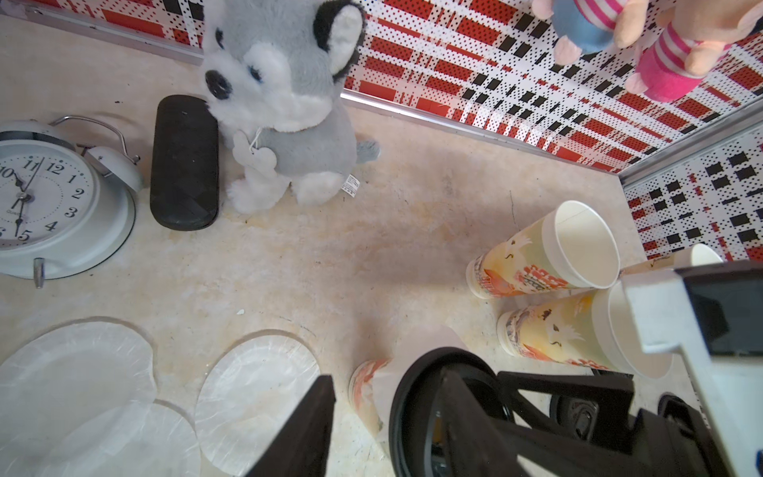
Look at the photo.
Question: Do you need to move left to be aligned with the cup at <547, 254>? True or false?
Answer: false

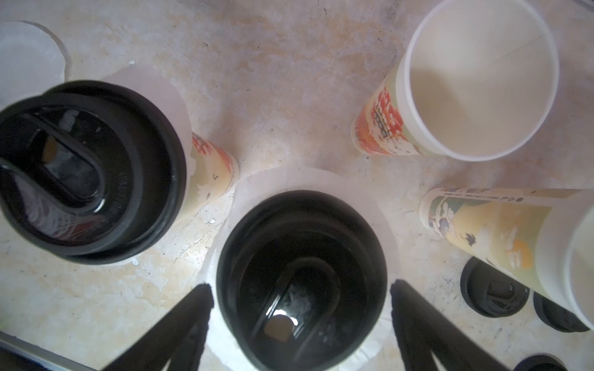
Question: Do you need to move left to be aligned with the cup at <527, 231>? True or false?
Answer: false

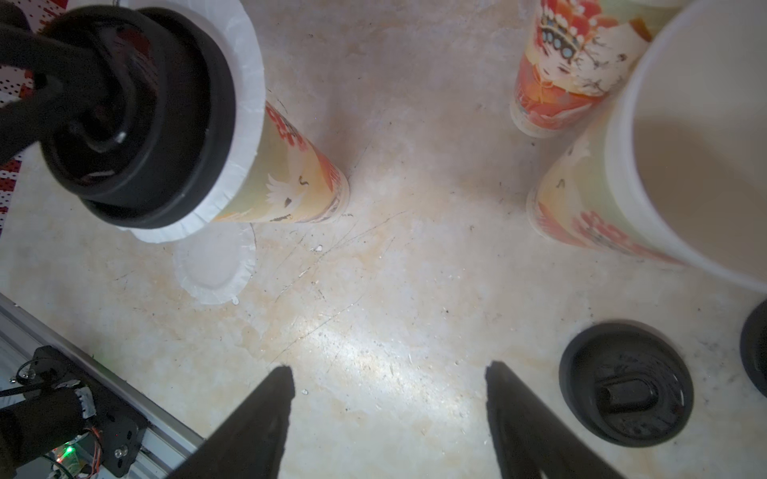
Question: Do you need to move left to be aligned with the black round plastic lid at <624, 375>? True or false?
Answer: false

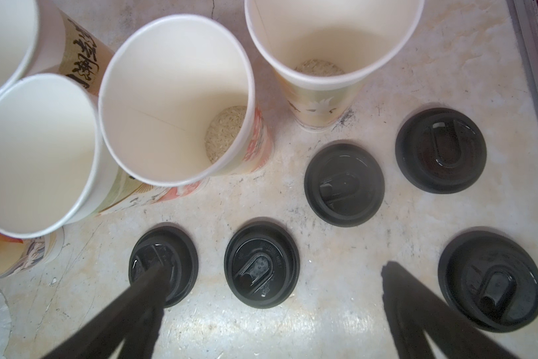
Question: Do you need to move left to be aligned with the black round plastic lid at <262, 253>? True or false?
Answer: true

